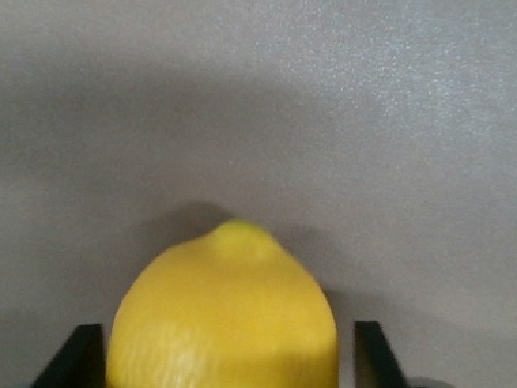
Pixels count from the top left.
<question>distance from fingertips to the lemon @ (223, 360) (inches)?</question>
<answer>About 1.8 in.</answer>
